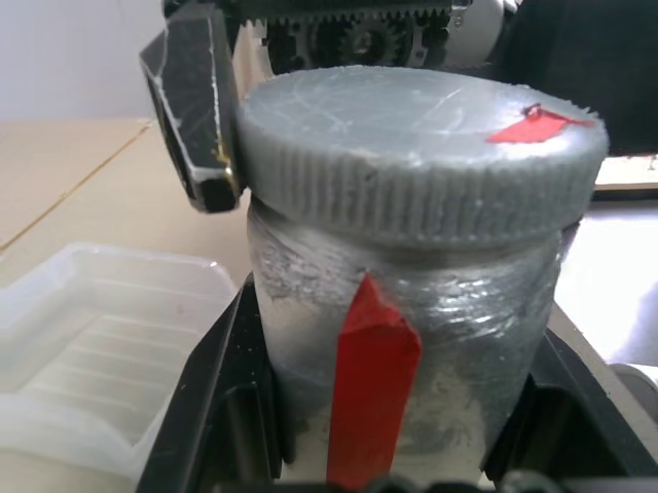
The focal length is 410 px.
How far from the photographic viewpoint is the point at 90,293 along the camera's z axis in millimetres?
220

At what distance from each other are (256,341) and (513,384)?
39mm

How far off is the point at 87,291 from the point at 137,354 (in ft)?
0.165

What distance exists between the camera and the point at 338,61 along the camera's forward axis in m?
0.094

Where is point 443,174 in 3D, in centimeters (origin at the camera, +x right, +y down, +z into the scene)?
(1.3, -0.9, 4.7)

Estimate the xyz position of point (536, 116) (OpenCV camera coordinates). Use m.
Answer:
(0.029, -0.019, 0.057)

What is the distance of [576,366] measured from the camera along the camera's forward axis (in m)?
0.063

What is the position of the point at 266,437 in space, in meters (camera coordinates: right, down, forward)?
(-0.010, 0.029, 0.062)

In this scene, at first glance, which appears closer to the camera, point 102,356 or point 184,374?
point 184,374

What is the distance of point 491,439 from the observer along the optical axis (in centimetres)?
6.2

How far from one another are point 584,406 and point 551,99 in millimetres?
46

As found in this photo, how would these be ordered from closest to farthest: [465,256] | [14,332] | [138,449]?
[465,256]
[138,449]
[14,332]

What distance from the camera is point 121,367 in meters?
0.193

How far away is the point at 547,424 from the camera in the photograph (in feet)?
0.198

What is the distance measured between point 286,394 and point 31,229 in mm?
334

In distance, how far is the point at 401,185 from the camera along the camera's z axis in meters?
0.048

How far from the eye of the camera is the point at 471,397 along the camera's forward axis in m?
0.056

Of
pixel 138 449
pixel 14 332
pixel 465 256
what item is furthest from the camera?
pixel 14 332

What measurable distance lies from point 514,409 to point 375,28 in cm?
8.1

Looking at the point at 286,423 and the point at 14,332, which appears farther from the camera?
the point at 14,332

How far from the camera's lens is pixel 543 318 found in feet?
0.188

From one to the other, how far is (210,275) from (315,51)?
144 mm
